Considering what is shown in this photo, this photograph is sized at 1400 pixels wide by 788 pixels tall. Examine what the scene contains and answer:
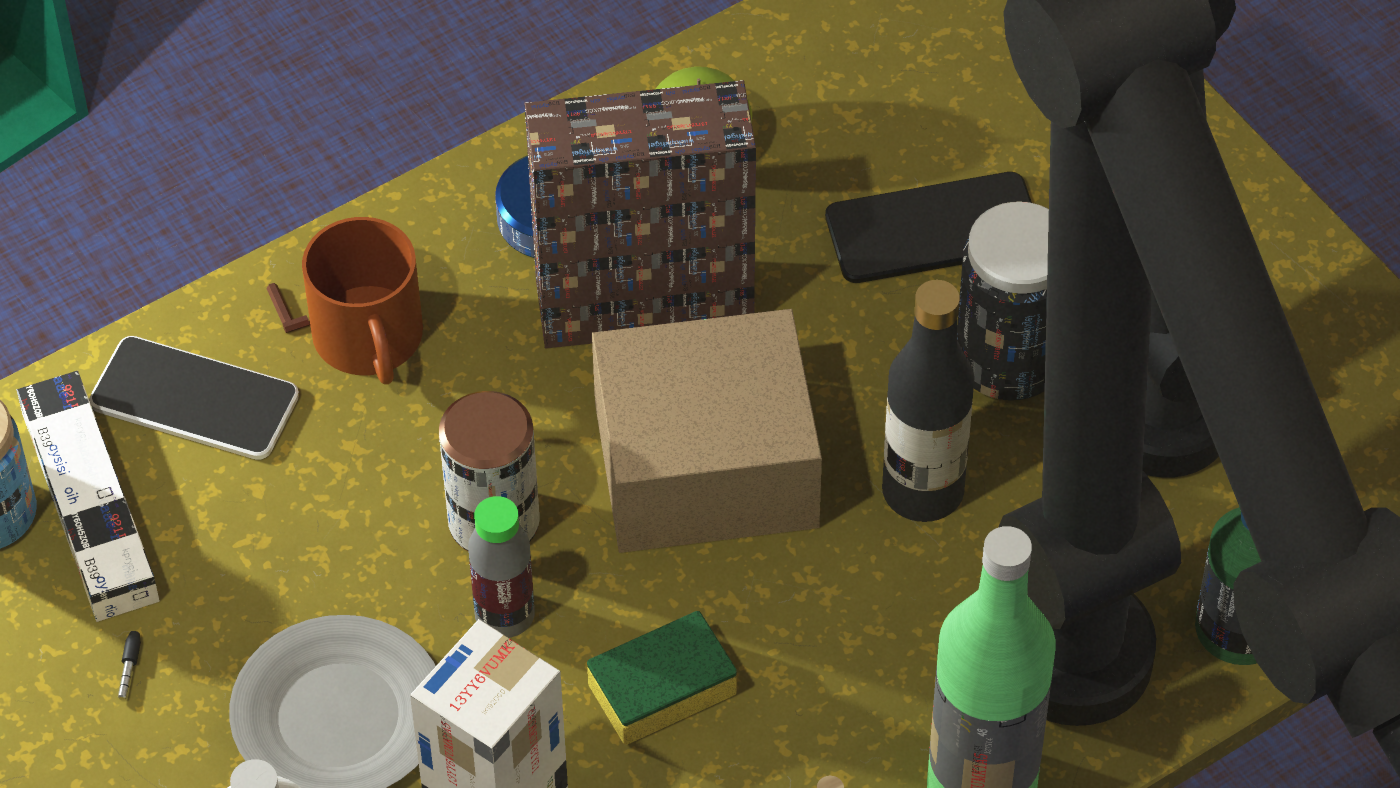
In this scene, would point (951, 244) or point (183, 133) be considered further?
point (183, 133)

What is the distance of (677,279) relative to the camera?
9.390 feet

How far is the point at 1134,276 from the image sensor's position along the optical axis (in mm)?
2385

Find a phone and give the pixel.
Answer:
(194,397)

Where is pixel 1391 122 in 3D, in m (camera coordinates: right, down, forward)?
(0.688, -0.270, 3.879)

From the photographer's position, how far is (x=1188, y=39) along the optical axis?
223.6 centimetres

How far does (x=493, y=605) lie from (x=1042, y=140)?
0.612 m

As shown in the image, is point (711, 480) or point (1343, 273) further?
point (1343, 273)

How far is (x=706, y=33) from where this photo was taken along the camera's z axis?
309.0 cm

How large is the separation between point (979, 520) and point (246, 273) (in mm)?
591

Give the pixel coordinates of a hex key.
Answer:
(284, 310)

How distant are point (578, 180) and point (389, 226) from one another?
0.615 feet

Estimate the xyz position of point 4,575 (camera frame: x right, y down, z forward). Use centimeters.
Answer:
(-49.9, 13.0, 279.7)

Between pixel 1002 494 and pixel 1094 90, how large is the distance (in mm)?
658

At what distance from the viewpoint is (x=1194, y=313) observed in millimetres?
2237

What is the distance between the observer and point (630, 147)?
274.9 centimetres

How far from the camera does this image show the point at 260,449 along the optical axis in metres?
2.850

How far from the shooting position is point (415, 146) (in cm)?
386.7

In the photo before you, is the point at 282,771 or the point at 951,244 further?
the point at 951,244
